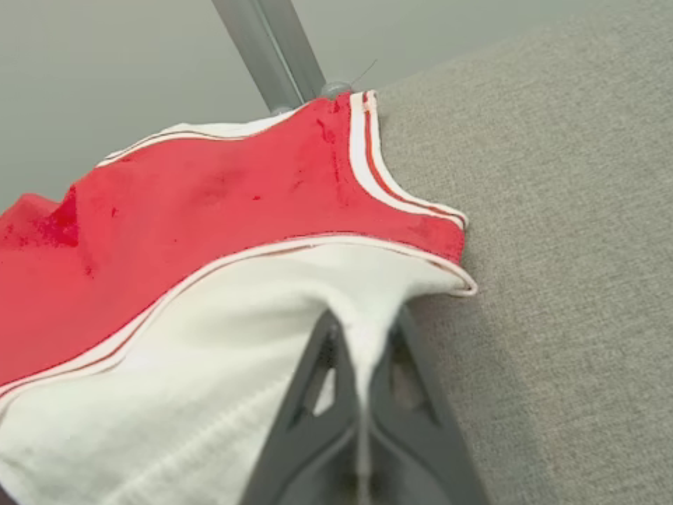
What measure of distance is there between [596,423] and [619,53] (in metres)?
0.222

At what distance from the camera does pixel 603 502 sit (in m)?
0.181

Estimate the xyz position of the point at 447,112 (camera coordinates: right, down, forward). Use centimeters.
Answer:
(5.8, -7.3, 36.3)

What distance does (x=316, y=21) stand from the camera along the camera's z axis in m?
0.648

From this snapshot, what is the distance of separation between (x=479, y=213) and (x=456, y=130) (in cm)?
7.3

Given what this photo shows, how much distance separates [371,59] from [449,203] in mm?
410

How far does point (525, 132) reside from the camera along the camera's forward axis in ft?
1.045

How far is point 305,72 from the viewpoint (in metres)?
0.671

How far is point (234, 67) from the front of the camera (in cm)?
67.4

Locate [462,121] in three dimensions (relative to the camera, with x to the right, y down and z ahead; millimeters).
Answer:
(64, -66, 349)

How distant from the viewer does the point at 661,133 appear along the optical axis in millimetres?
284

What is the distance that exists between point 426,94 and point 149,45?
36.6 cm

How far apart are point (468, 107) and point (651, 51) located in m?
0.092

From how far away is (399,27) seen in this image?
0.655m

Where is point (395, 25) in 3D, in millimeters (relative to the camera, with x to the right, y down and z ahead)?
(56, -213, 653)

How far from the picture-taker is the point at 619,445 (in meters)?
0.191

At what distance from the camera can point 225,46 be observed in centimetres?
66.0

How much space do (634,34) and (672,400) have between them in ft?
0.769
